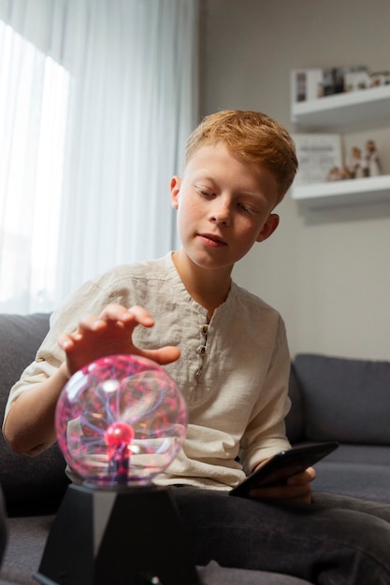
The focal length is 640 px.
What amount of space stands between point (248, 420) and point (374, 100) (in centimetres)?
209

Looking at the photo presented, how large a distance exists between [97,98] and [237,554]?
1.93 m

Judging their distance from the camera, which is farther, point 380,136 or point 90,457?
point 380,136

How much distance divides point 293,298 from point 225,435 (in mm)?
2004

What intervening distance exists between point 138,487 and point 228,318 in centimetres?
59

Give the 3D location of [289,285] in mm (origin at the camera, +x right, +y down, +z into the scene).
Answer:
(462, -34, 3131)

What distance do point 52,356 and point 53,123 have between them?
137cm

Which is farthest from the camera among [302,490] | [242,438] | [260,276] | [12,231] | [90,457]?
[260,276]

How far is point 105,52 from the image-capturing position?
250 cm

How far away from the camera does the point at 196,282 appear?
1.25 meters

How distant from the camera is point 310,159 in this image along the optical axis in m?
3.06

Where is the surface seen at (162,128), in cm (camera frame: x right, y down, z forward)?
(-15, -74, 288)

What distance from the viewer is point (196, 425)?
3.82ft

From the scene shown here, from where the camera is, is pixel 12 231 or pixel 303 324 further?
pixel 303 324

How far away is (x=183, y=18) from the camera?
3.12 meters

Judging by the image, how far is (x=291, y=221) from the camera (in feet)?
10.3

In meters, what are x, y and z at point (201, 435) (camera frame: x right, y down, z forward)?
(0.01, 0.26, 1.15)

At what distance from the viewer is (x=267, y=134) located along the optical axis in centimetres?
118

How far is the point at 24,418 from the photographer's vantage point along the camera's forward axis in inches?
35.3

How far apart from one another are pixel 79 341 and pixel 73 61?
1.76m

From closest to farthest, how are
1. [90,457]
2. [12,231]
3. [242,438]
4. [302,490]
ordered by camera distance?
1. [90,457]
2. [302,490]
3. [242,438]
4. [12,231]

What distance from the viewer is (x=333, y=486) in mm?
1693

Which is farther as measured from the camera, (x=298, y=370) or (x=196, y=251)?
(x=298, y=370)
